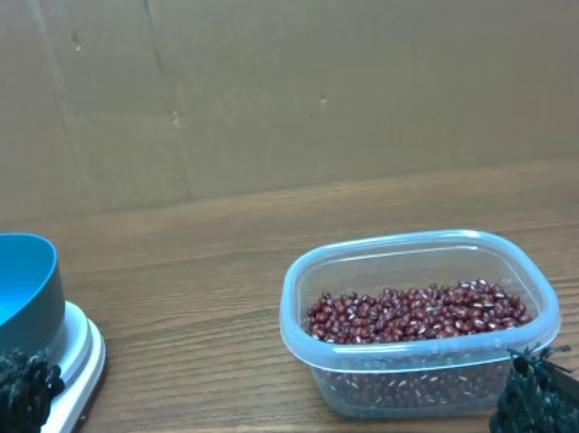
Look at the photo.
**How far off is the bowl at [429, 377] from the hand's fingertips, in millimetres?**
192 mm

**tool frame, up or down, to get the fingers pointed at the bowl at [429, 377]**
down

